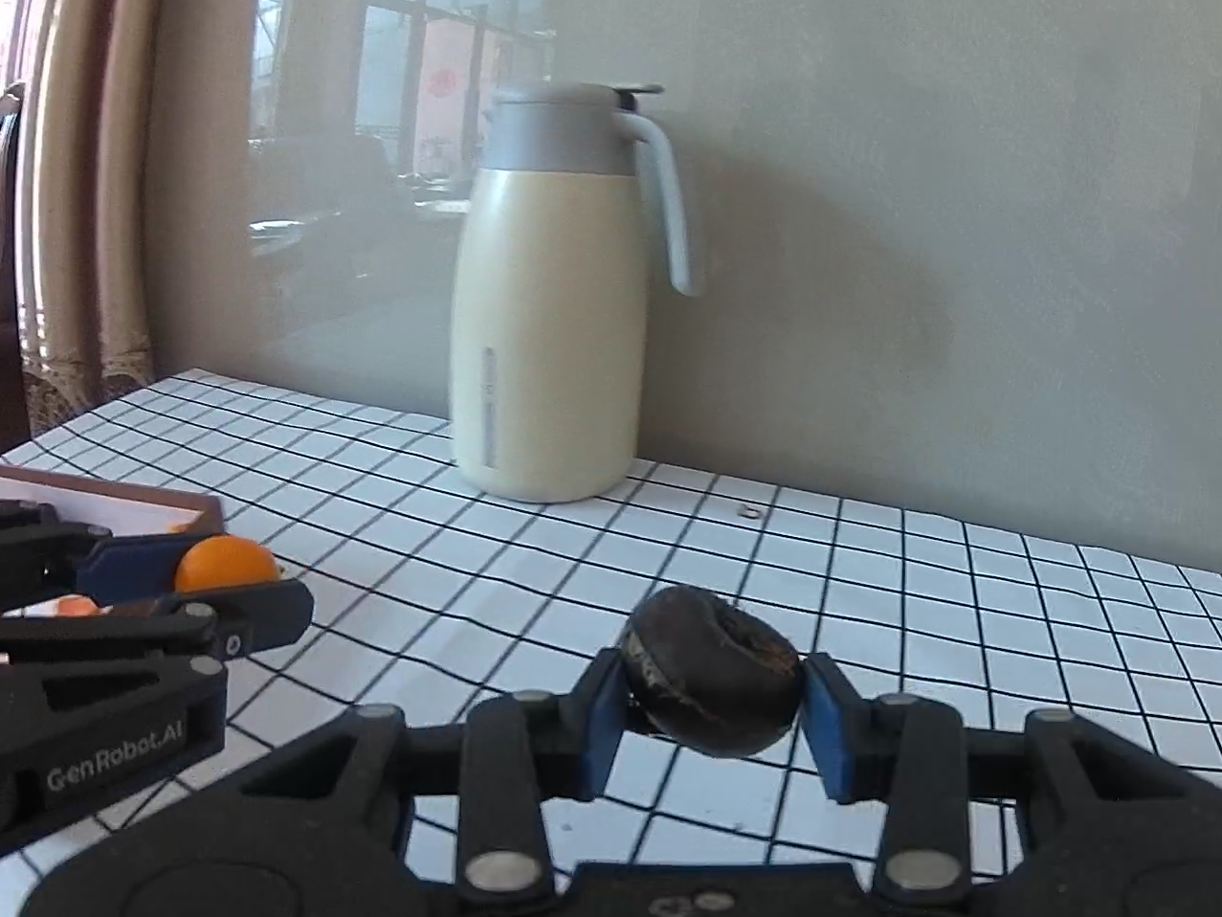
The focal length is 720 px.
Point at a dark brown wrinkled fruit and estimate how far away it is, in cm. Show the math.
Pixel: (714, 676)
Edges: (626, 628), (791, 721)
Apparent size = sqrt((791 - 626)^2 + (721 - 628)^2) = 189 px
True size ≈ 3.6 cm
Depth = focal length * true size / apparent size = 720 * 3.6 / 189 = 13.7 cm
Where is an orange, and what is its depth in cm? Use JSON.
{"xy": [219, 559], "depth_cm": 16.1}
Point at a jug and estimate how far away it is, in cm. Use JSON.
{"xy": [549, 308], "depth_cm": 41.3}
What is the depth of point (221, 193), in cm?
57.9
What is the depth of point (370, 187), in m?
0.545
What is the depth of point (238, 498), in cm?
42.0
